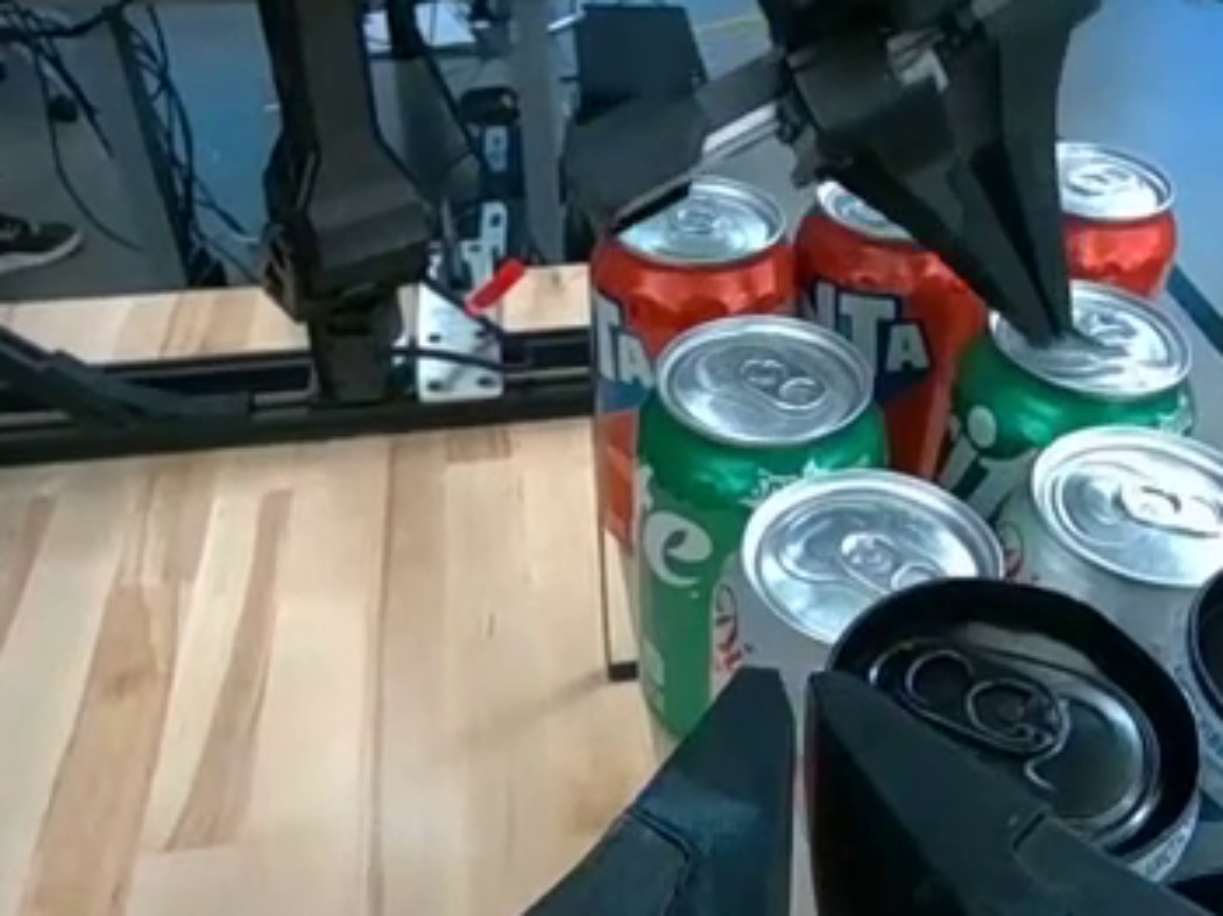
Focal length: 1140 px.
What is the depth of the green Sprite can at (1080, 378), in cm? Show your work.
Physical size ≈ 6.9 cm
Endpoints: (946, 437), (1183, 335)
Apparent size = √((1183 − 946)² + (437 − 335)²) = 258 px
Depth = focal length × physical size ÷ apparent size = 1140 × 6.9 ÷ 258 = 30.5 cm
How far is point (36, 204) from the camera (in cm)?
228.4
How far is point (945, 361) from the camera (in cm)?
36.1
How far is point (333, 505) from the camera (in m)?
0.64
